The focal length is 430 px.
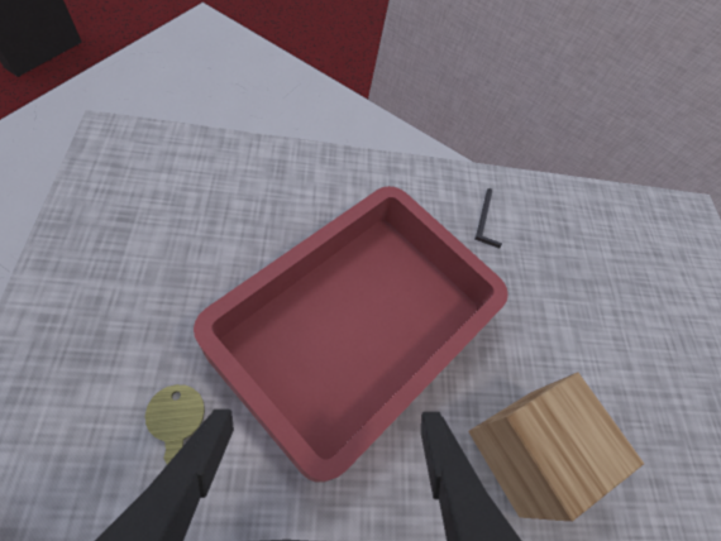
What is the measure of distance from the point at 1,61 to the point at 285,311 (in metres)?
1.438

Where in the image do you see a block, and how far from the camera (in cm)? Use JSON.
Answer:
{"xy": [555, 450], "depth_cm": 16.5}

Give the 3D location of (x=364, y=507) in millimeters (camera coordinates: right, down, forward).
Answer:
(2, 102, 183)

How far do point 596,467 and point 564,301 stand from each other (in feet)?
0.349

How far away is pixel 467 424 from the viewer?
20.6 cm

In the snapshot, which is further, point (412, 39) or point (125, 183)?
point (412, 39)

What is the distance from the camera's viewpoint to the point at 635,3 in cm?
47.6

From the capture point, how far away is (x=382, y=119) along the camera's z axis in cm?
29.9

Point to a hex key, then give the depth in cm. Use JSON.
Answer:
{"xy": [482, 223], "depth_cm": 26.2}

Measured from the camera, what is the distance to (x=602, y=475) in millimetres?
164

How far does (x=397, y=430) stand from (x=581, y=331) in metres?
0.122

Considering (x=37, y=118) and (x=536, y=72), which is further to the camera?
(x=536, y=72)

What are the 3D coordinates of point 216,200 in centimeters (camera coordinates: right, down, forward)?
(-8.1, -4.0, 24.4)

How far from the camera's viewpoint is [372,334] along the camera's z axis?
0.217 metres

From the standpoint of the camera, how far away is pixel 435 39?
632 millimetres

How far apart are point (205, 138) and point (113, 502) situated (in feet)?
0.646

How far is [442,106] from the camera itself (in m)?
0.706

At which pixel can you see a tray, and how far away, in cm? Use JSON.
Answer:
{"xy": [349, 329], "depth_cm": 21.7}

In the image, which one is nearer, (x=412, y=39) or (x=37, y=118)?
(x=37, y=118)

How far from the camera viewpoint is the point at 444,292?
23.6 cm
